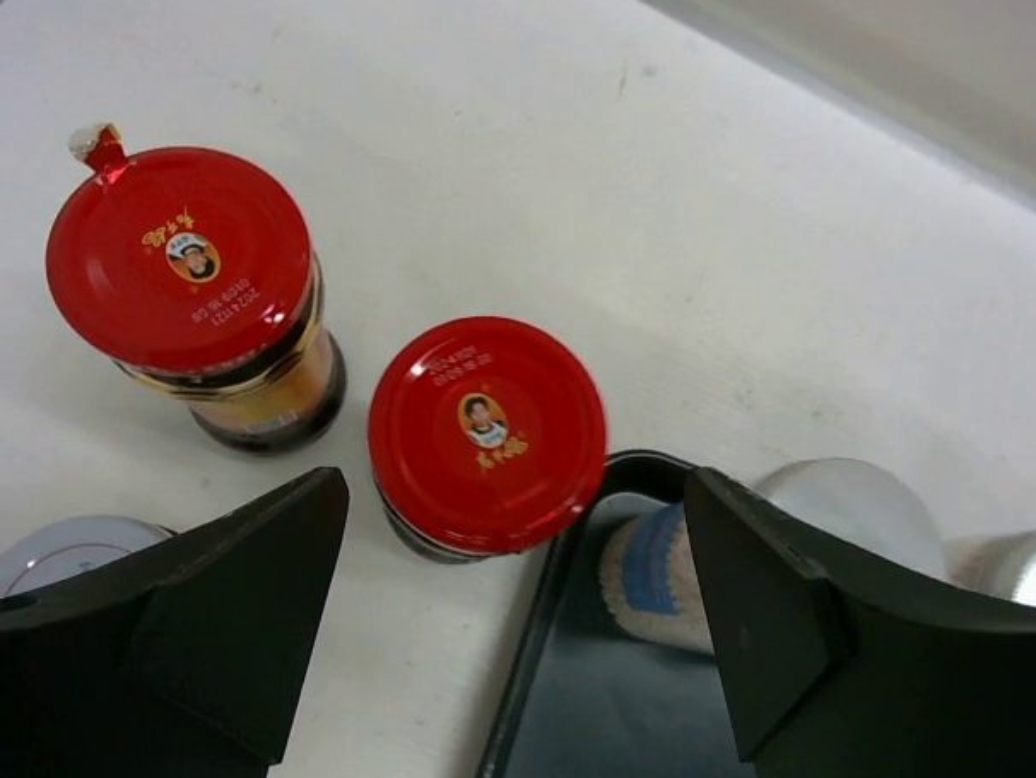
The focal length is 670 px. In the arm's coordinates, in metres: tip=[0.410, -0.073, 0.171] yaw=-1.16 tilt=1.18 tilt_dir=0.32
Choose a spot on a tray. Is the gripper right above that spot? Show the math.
Tray: pixel (612, 720)
Where the gripper would land: (494, 501)
Offset right in the picture ≈ 0.075 m
Offset up in the picture ≈ -0.076 m
Picture right, in the arm's axes = (cos(yaw), sin(yaw)) = (cos(-1.16), sin(-1.16)) = (0.399, -0.917)
Picture up, in the arm's axes = (-sin(yaw), cos(yaw)) = (0.917, 0.399)
Move = offset right × picture right + offset up × picture up = 0.075 × (0.399, -0.917) + (-0.076) × (0.917, 0.399) = (-0.040, -0.099) m
New position = tip + move = (0.410, -0.073) + (-0.040, -0.099) = (0.370, -0.172) m
Distance to move = √((-0.040)² + (-0.099)²) = 0.107 m
Lined up (within 0.02 m)? 0.107 ≥ 0.02, so no
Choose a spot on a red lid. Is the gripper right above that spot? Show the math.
Red lid: pixel (488, 435)
Where the gripper would land: (494, 501)
Offset right in the picture ≈ -0.002 m
Offset up in the picture ≈ 0.017 m
Picture right, in the arm's axes = (cos(yaw), sin(yaw)) = (cos(-1.16), sin(-1.16)) = (0.399, -0.917)
Picture up, in the arm's axes = (-sin(yaw), cos(yaw)) = (0.917, 0.399)
Move = offset right × picture right + offset up × picture up = -0.002 × (0.399, -0.917) + 0.017 × (0.917, 0.399) = (0.015, 0.009) m
New position = tip + move = (0.410, -0.073) + (0.015, 0.009) = (0.425, -0.064) m
Distance to move = √(0.015² + 0.009²) = 0.017 m
Lined up (within 0.02 m)? 0.017 < 0.02, so yes
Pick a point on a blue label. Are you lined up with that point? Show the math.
Blue label: pixel (647, 592)
Where the gripper would land: (494, 501)
Offset right in the picture ≈ 0.067 m
Offset up in the picture ≈ -0.022 m
Picture right, in the arm's axes = (cos(yaw), sin(yaw)) = (cos(-1.16), sin(-1.16)) = (0.399, -0.917)
Picture up, in the arm's axes = (-sin(yaw), cos(yaw)) = (0.917, 0.399)
Move = offset right × picture right + offset up × picture up = 0.067 × (0.399, -0.917) + (-0.022) × (0.917, 0.399) = (0.007, -0.070) m
New position = tip + move = (0.410, -0.073) + (0.007, -0.070) = (0.417, -0.143) m
Distance to move = √(0.007² + (-0.070)²) = 0.070 m
Lined up (within 0.02 m)? 0.070 ≥ 0.02, so no
